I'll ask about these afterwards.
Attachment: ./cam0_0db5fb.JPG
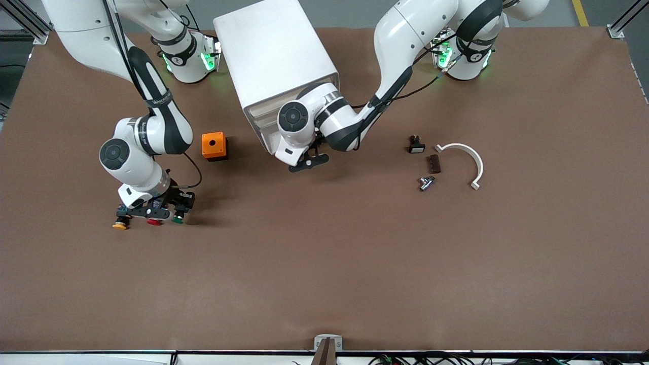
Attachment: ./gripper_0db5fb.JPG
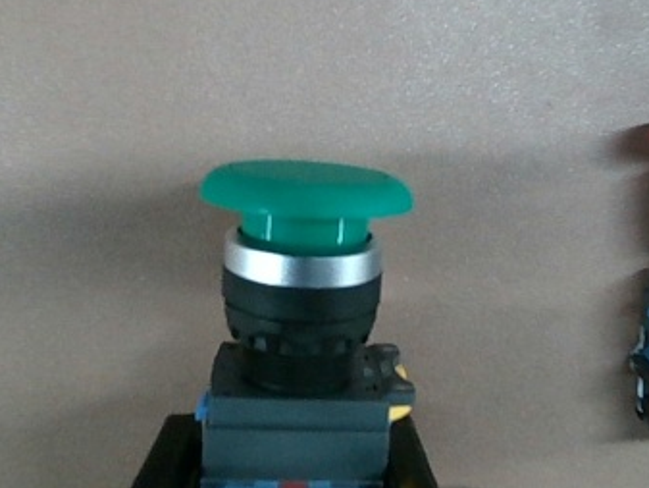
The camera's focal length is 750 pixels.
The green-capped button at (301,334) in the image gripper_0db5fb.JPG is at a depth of 5.3 inches.
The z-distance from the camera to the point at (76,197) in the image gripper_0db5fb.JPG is 7.4 inches.
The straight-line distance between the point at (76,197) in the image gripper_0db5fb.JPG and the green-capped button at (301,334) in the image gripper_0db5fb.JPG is 3.3 inches.
